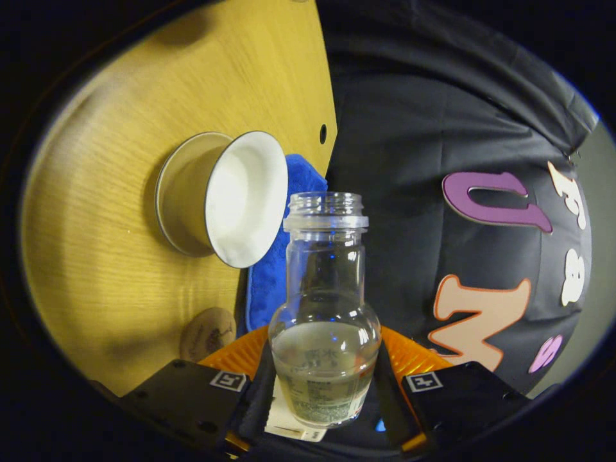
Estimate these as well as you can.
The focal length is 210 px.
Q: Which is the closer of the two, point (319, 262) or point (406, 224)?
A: point (319, 262)
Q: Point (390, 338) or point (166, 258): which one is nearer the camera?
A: point (390, 338)
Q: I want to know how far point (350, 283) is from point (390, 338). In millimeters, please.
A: 55 millimetres
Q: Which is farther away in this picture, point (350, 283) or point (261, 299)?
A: point (261, 299)
